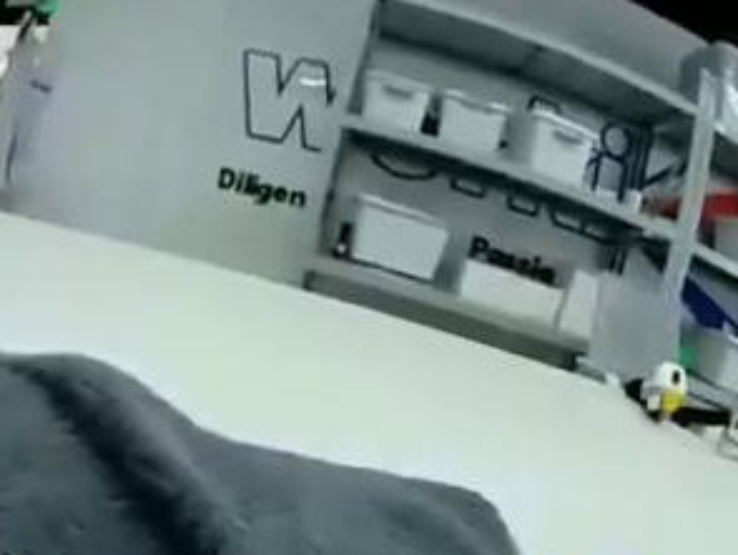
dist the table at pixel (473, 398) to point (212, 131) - 7.6 feet
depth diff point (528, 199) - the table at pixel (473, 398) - 6.6 feet
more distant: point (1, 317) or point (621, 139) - point (621, 139)
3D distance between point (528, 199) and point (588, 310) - 2.2 feet
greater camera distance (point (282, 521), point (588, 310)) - point (588, 310)
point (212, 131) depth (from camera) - 8.3 feet
